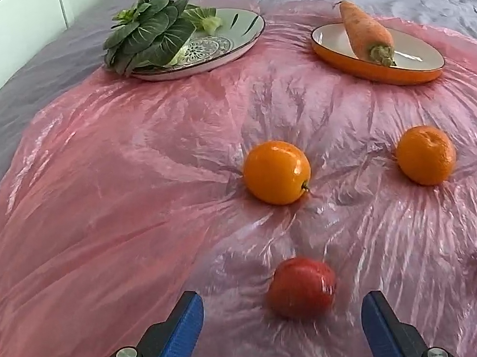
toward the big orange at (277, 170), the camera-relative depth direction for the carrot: closer
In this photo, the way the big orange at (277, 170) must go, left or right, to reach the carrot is right.
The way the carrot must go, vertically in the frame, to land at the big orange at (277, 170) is down.
